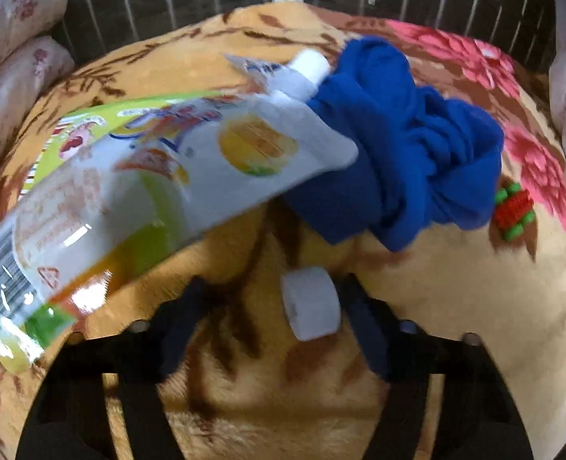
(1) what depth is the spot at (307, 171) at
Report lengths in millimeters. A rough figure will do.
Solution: Estimated at 65 millimetres.
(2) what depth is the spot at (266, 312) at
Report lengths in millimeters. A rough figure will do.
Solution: 111 millimetres, roughly.
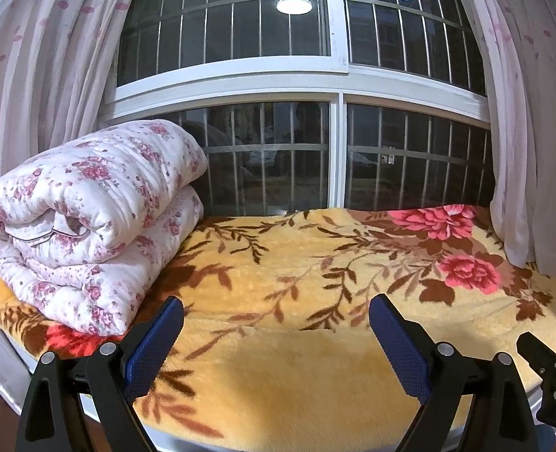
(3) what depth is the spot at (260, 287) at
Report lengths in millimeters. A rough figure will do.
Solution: Estimated at 460 millimetres.
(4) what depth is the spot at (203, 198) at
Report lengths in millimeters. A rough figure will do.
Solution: 969 millimetres, roughly.
